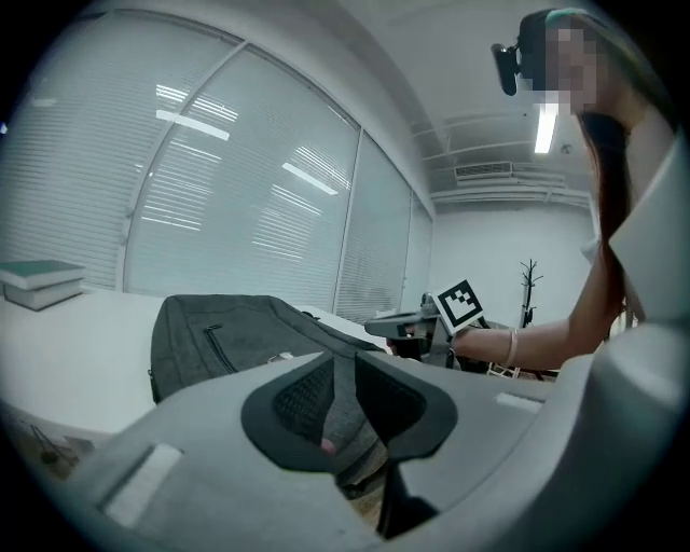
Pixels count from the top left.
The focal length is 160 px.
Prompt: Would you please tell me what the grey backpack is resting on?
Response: The grey backpack is resting on a white table.

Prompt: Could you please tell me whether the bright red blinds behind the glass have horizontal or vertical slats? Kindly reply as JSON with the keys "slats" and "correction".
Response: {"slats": "horizontal", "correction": "The blinds are pale white or grey, not bright red."}

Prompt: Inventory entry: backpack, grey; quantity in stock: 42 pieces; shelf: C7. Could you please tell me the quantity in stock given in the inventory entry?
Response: 42 pieces

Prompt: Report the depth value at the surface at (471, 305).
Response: roughly 0.190 m

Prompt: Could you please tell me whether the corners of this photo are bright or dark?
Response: The corners of the photo are dark, with a rounded fisheye-style border.

